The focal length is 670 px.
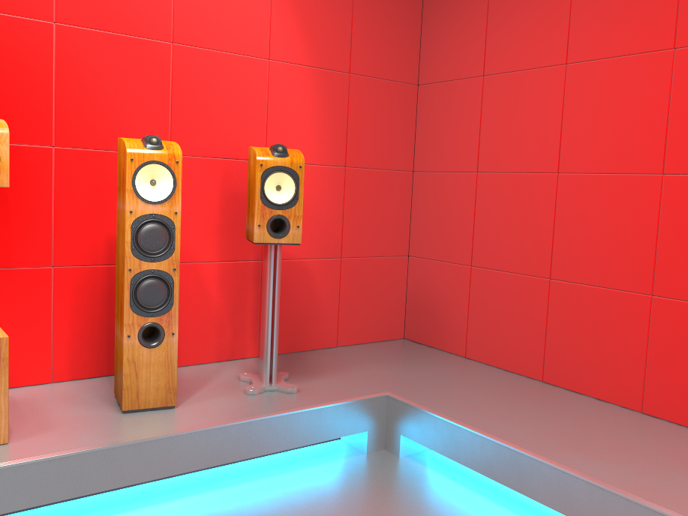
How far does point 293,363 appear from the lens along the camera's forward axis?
3340mm

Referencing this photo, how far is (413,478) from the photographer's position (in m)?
2.66

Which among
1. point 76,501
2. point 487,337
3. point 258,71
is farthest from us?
point 487,337

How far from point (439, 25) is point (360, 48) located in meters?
0.49

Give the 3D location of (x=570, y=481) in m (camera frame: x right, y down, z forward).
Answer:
(0.74, 0.73, 2.18)

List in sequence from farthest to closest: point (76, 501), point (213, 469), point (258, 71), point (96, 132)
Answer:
1. point (258, 71)
2. point (96, 132)
3. point (213, 469)
4. point (76, 501)

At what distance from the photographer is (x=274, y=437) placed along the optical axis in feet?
8.48

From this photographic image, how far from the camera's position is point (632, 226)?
2.83 m

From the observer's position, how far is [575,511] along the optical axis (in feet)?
7.12

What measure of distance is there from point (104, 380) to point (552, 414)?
1.91 meters

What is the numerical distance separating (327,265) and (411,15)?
4.94 ft

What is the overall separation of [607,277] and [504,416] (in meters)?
0.79

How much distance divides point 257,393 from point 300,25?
1.83 meters

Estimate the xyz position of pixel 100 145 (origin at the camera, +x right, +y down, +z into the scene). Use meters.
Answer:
(-1.05, -0.48, 2.83)

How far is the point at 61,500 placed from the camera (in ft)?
6.96

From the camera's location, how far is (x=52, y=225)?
2754 millimetres

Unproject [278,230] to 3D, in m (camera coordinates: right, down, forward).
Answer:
(-0.30, -0.12, 3.01)

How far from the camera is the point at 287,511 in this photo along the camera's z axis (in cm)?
234

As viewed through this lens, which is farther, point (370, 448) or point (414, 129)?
point (414, 129)

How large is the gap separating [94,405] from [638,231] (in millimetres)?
2324

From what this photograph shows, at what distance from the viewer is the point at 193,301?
3.17 metres

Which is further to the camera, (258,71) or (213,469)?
(258,71)

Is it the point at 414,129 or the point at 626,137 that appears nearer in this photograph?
the point at 626,137
